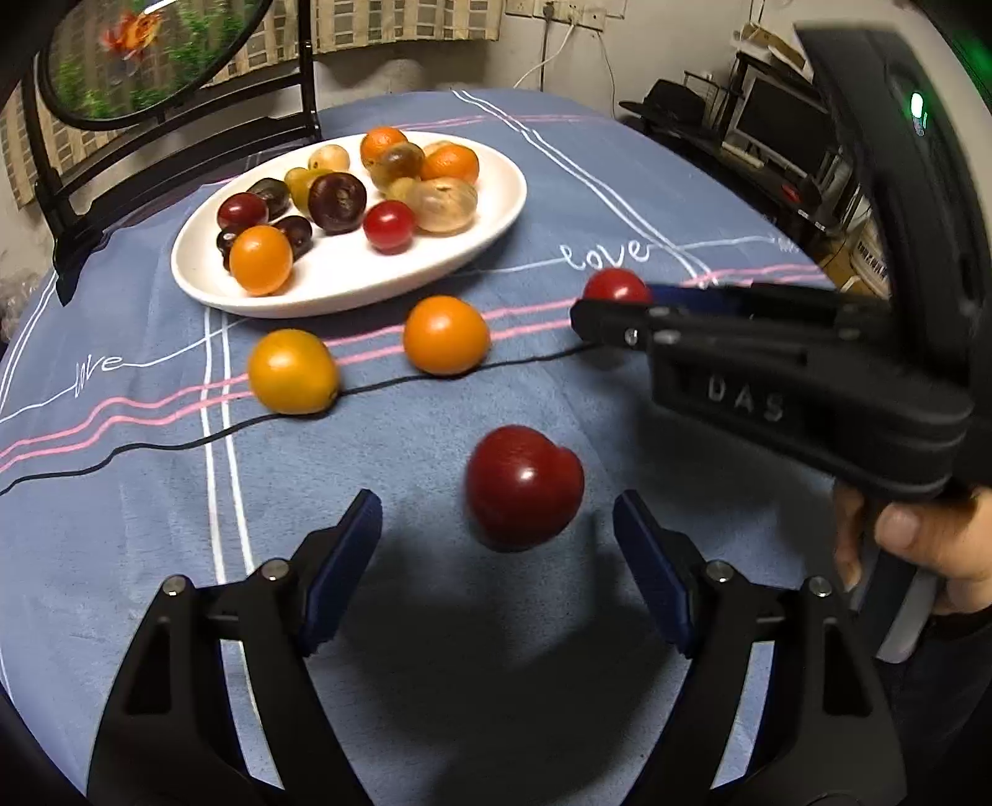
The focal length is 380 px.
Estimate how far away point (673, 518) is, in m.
0.143
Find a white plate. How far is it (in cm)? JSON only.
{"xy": [342, 275], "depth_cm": 20.4}
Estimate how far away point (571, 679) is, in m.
0.104
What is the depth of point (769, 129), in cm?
84.0
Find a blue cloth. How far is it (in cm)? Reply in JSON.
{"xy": [477, 676], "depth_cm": 10.5}
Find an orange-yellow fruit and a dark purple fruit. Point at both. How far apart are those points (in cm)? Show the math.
Orange-yellow fruit: pixel (446, 336), depth ≈ 15.8 cm
Dark purple fruit: pixel (339, 197), depth ≈ 20.9 cm
Difference in the image plane ≈ 13.1 cm
Depth difference = 20.9 − 15.8 = 5.1 cm
Distance = √(difference in the image plane² + depth difference²) = √(13.1² + 5.1²) = 14.1 cm
